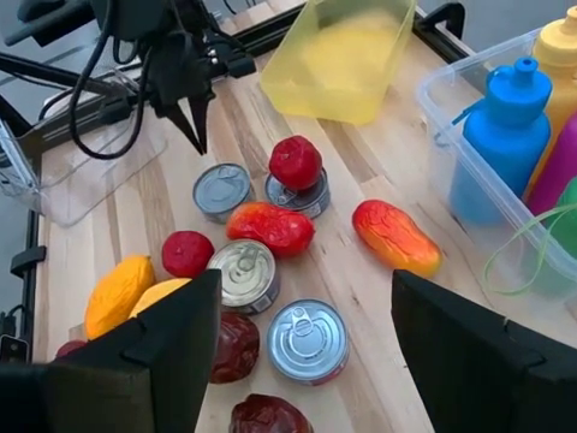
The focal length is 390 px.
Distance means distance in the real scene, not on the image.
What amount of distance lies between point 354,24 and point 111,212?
0.56 meters

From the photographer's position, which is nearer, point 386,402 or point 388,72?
point 386,402

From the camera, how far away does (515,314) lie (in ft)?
1.36

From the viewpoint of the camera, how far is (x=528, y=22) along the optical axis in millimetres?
1920

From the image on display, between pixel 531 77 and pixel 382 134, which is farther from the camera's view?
pixel 382 134

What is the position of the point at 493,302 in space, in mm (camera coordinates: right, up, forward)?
(218, -92, 424)

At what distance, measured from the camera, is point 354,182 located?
0.55 metres

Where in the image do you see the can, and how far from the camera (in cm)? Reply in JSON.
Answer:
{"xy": [224, 190], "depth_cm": 55.2}

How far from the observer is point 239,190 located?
1.788ft

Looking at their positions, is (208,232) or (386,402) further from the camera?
(208,232)

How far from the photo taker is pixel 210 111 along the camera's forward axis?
703mm

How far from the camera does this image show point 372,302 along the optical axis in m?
0.45

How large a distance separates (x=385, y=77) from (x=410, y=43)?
0.15 meters

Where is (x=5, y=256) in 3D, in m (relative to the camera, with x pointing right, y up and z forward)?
(-1.343, -0.191, 1.776)

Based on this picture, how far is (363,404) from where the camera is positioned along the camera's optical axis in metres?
0.40

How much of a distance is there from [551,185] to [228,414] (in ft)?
1.35

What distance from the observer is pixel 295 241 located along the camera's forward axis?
470 millimetres
